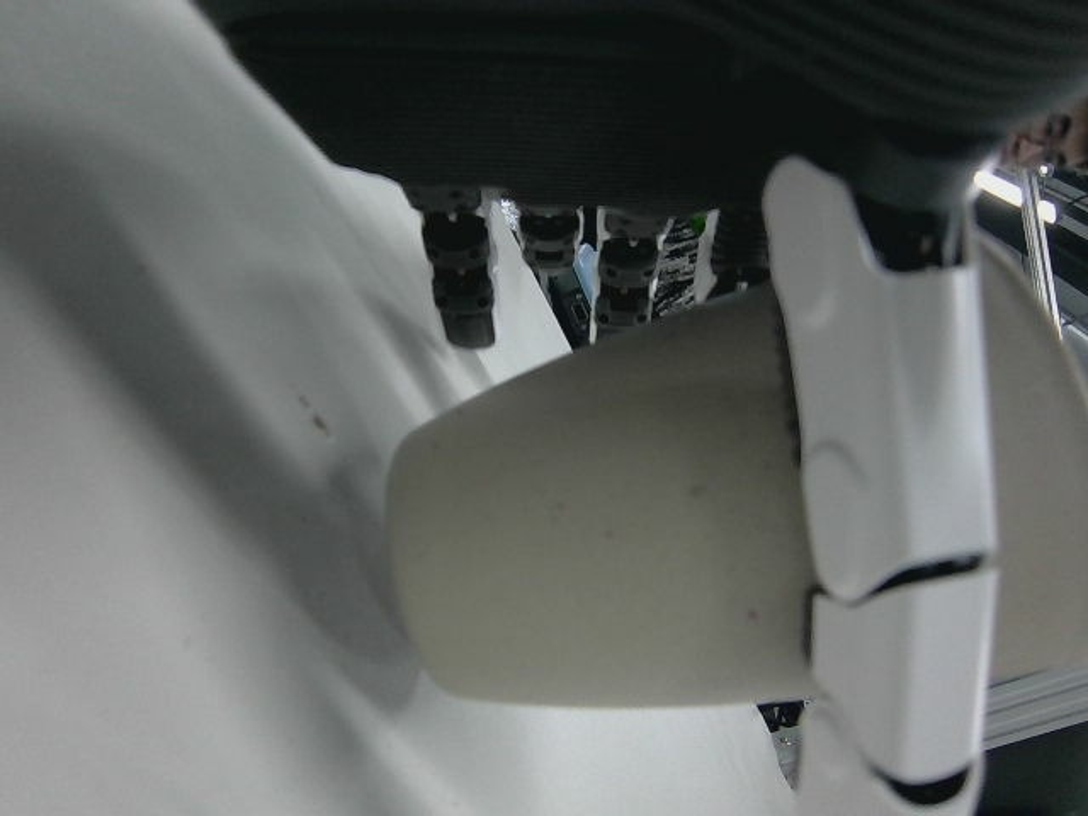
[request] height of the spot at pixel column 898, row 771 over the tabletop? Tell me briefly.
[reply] Its height is 3.1 in.
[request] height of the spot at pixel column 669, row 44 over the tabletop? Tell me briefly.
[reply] Its height is 3.3 in.
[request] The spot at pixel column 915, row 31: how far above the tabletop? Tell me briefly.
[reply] It's 3.9 in up.
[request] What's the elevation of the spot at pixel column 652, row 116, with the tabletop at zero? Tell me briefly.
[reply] Its height is 3.2 in.
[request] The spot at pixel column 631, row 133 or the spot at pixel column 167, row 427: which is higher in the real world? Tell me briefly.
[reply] The spot at pixel column 631, row 133 is higher.
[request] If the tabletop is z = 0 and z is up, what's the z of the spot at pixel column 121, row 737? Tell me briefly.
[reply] Its height is 0.0 in.
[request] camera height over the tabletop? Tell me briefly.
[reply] It's 3.0 in up.
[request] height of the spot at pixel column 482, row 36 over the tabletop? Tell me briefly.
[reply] Its height is 2.7 in.
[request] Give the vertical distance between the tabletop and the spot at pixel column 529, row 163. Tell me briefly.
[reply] It's 2.6 in up.
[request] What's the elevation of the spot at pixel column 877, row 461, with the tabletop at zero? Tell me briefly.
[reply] It's 3.4 in up.
